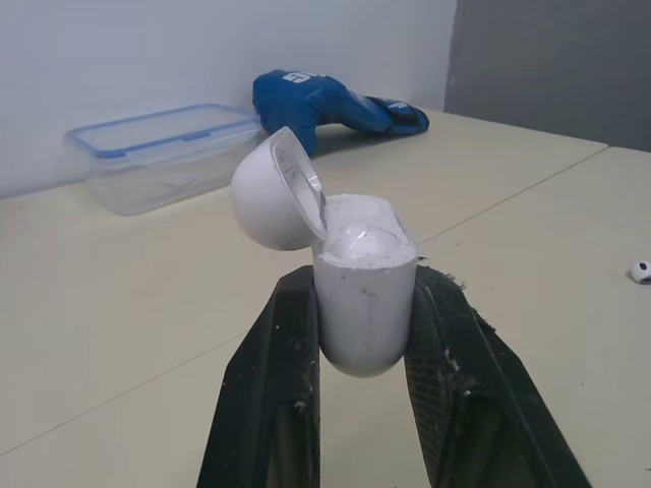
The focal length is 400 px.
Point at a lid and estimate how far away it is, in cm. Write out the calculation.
Location: (279, 200)
Opposite edges: (255, 149), (300, 248)
Span in pixels = √((300 - 255)² + (248 - 149)²) = 109 px
Physical span ≈ 2.1 cm
Depth = focal length · physical span / span in pixels = 400 · 2.1 / 109 = 7.7 cm
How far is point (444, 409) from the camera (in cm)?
6.4
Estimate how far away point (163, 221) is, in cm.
42.6
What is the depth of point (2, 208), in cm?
46.0
